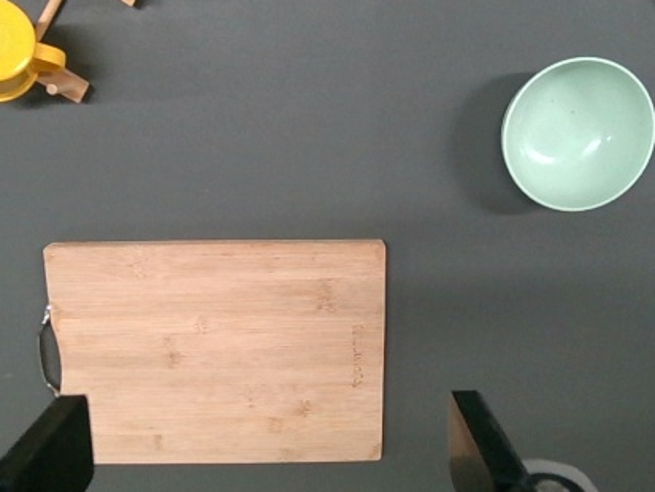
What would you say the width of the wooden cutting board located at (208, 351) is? I'd say 32.5 cm.
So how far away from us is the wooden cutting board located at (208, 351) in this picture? It's about 61.6 cm away.
